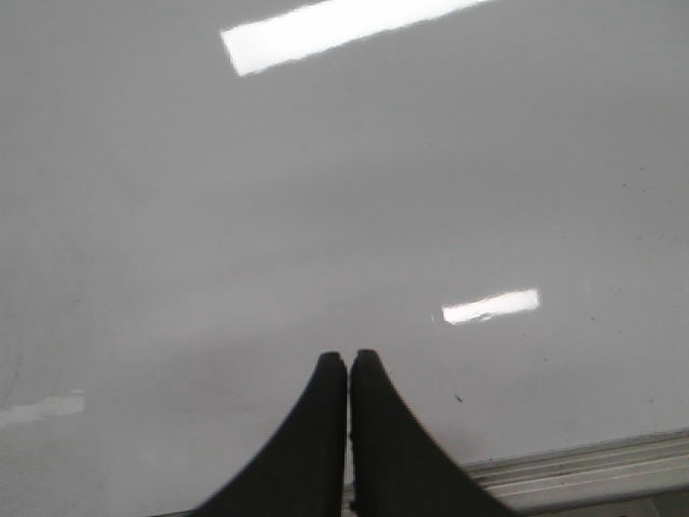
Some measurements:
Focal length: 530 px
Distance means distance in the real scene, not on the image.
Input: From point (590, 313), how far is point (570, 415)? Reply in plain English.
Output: Somewhere around 41 millimeters.
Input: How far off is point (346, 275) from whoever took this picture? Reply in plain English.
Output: Maybe 224 millimeters.
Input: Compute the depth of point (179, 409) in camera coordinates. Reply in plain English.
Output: Maybe 230 millimeters.
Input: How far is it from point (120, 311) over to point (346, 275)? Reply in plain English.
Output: Roughly 103 millimeters.
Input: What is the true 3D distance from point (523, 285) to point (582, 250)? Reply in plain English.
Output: Best guess: 27 millimeters.
